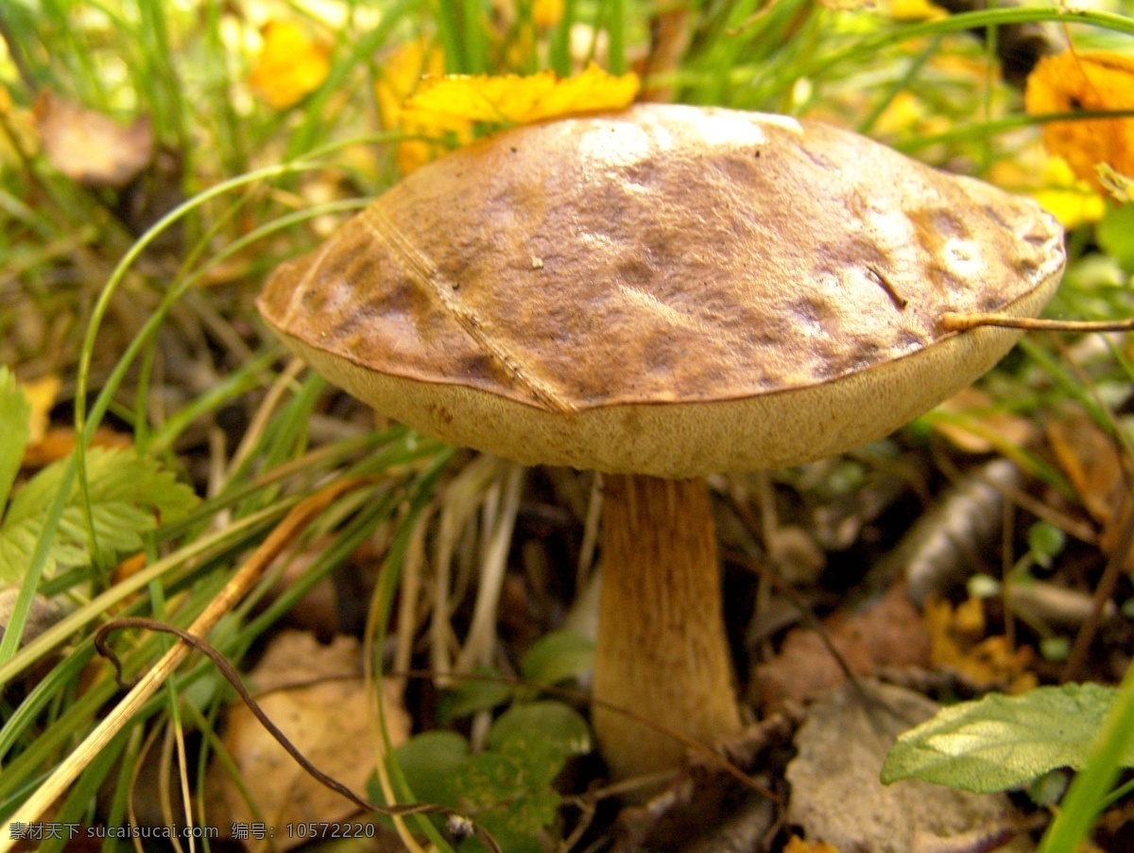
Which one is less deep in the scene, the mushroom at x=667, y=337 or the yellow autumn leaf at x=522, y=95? the mushroom
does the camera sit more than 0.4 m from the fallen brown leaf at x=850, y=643 no
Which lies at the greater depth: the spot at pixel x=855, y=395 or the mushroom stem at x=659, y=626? the mushroom stem at x=659, y=626
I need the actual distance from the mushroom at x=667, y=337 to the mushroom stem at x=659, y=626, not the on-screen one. ~0.059 m
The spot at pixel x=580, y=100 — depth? ~0.119 m
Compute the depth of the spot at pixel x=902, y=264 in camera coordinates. ~0.100 m
